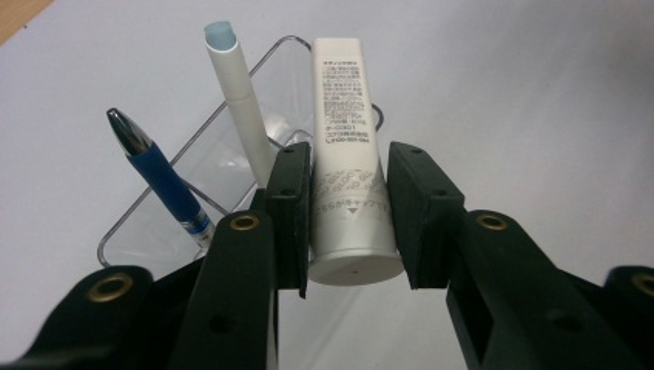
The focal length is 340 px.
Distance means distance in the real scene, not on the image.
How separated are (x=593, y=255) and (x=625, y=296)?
22.7cm

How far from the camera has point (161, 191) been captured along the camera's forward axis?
0.132 metres

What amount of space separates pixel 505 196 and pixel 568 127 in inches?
3.16

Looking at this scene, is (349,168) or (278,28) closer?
(349,168)

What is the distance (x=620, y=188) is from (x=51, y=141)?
1.404 ft

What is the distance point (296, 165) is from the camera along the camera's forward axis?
86 mm

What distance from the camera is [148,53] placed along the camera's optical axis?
27.0 cm

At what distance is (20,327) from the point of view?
21.7 cm

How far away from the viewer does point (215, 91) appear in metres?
0.263

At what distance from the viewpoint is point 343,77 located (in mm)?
103

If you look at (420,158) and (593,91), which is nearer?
(420,158)

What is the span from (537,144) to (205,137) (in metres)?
0.241

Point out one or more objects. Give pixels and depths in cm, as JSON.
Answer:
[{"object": "white tube", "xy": [349, 162], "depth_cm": 8.8}, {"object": "slim white stick", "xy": [239, 108], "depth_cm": 14.1}, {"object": "blue pen", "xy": [161, 179], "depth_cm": 12.8}]

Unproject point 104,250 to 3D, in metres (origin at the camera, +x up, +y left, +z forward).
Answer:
(-0.026, 0.088, 0.130)

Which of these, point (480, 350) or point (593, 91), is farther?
point (593, 91)

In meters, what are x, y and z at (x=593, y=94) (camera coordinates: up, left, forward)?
(0.073, -0.214, 0.267)

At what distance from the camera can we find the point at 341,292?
22.7 cm

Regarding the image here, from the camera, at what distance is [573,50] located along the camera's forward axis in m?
0.278
